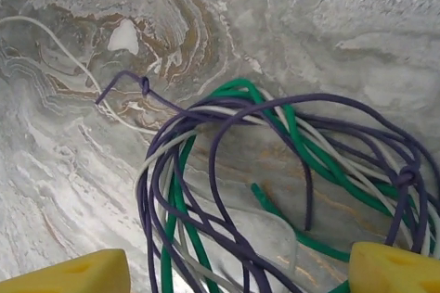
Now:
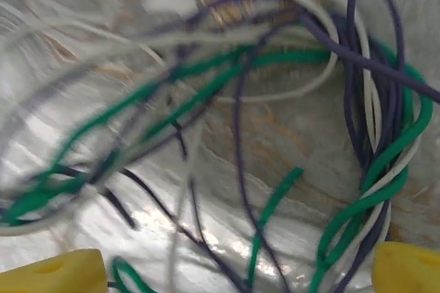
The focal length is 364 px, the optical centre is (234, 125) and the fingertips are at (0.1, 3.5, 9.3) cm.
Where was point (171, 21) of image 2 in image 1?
[123, 55]
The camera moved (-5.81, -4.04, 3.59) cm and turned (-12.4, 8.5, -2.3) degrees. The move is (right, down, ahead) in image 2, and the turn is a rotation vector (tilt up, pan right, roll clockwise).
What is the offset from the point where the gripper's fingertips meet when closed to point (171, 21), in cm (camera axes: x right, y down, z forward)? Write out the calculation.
In image 1: (123, 55)
Lens distortion: small
With the camera's turn undone = (123, 55) rotated by (12.4, -8.5, 2.3) degrees = (55, -45)
Shift in x = 55 - 171 = -116 px
Pixels from centre = 55 - 234 = -179 px
Depth = (focal length × move right - pixels from centre × move ahead) / shift = (364 × (-5.81) - (-179) × 3.59) / (-116) = (-2114.84 - (-642.61)) / (-116) = -1472.23 / (-116) = 12.7 cm
Right of the camera = (x - centre x) × depth / focal length = (171 - 234) × 12.7 / 364 = -2.2 cm
Down from the camera = (y - centre y) × depth / focal length = (21 - 125) × 12.7 / 364 = -3.6 cm
From the fingertips = (right, down, depth) - fingertips = (-2.2, -3.6, 12.7) - (0.1, 3.5, 9.3) = (-2.3, -7.1, 3.4) cm
Is that point where the fingertips would close? no
